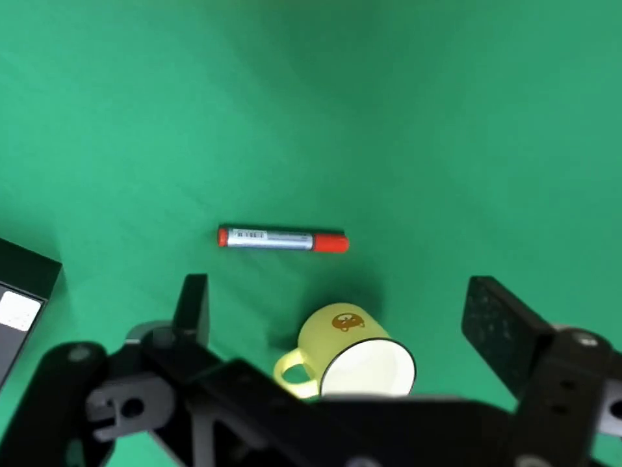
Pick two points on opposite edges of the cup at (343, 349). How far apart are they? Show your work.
Real size: about 11.4 cm
Edge pixels: (288, 352), (405, 347)
Size in pixels = sqrt((405 - 288)^2 + (352 - 347)^2) = 117 px
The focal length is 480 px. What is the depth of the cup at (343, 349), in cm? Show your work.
Distance = focal length * real size / size in pixels = 480 * 11.4 / 117 = 46.8 cm
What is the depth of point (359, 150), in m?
0.450
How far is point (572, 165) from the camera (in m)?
0.509
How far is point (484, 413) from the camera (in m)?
0.093
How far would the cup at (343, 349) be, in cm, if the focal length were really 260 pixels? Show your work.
Distance = focal length * real size / size in pixels = 260 * 11.4 / 117 = 25.3 cm
